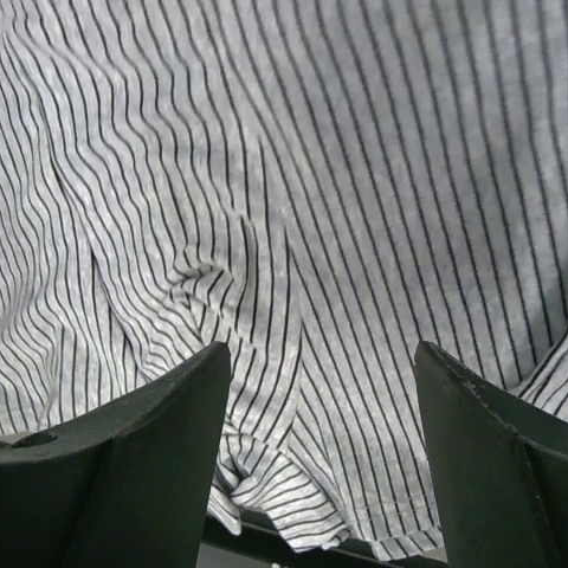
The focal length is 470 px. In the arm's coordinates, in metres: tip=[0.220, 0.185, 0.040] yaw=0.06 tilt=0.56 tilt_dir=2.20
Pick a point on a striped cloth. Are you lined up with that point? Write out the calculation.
Striped cloth: at (318, 186)
Spot straight below the gripper: (348, 311)
Offset right in the picture ≈ -0.011 m
Offset up in the picture ≈ 0.047 m
Picture right, in the arm's axes = (cos(yaw), sin(yaw)) = (cos(0.06), sin(0.06)) = (0.998, 0.060)
Picture up, in the arm's axes = (-sin(yaw), cos(yaw)) = (-0.060, 0.998)
Move = offset right * picture right + offset up * picture up = -0.011 * (0.998, 0.060) + 0.047 * (-0.060, 0.998) = (-0.014, 0.046) m
Target = tip + move = (0.220, 0.185) + (-0.014, 0.046) = (0.206, 0.231) m
Length of the move = sqrt((-0.014)^2 + 0.046^2) = 0.048 m
Lined up (within 0.02 m)? 0.048 >= 0.02, so no
